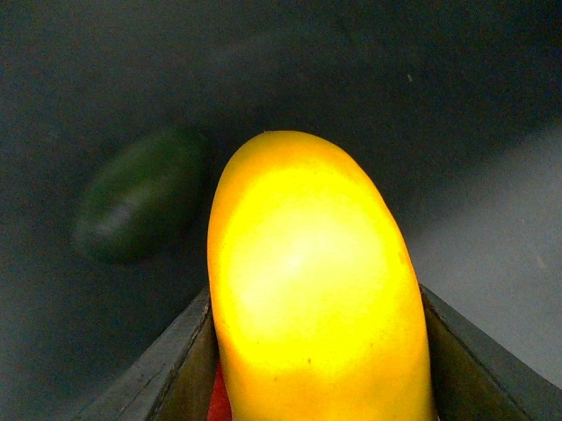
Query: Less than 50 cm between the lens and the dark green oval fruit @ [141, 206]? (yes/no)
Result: Yes.
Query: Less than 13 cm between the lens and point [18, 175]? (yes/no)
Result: No.
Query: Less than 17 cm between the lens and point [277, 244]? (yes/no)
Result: Yes.
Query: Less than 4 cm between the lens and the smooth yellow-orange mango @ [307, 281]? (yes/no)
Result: No.
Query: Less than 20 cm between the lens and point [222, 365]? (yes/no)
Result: Yes.
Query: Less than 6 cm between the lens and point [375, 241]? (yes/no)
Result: No.
